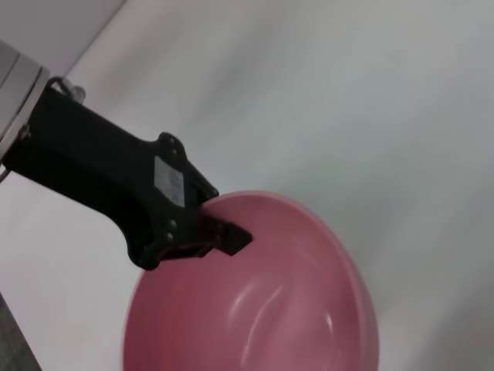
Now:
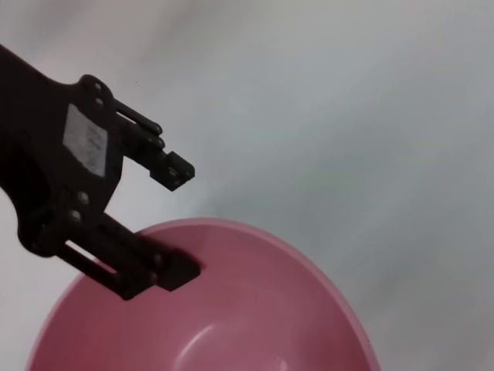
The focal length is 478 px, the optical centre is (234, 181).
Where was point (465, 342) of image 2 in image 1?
out of view
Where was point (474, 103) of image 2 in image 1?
out of view
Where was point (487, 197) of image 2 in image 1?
out of view
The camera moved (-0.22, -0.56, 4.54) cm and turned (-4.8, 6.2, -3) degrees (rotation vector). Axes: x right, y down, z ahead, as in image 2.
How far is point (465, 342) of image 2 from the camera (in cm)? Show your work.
Match in image 1: out of view, so can't triangulate
Depth by eye ≈ 31.2 cm
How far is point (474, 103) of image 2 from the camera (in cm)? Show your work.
Match in image 1: out of view, so can't triangulate
Depth by eye ≈ 33.6 cm
